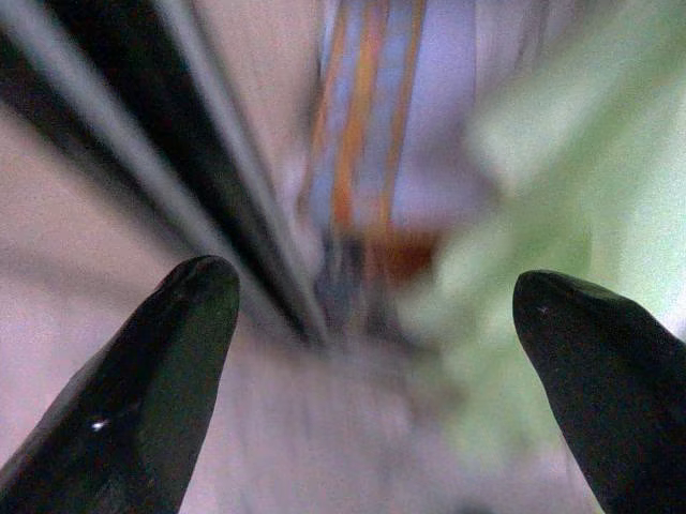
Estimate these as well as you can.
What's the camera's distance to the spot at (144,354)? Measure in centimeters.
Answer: 6.4
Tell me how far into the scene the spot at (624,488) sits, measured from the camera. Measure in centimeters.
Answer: 6.6
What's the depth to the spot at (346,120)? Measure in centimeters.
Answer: 43.8
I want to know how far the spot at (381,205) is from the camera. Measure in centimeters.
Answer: 39.7
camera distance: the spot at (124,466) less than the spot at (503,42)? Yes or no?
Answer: Yes.
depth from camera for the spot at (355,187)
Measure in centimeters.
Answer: 41.6
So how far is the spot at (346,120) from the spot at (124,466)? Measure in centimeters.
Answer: 41.5
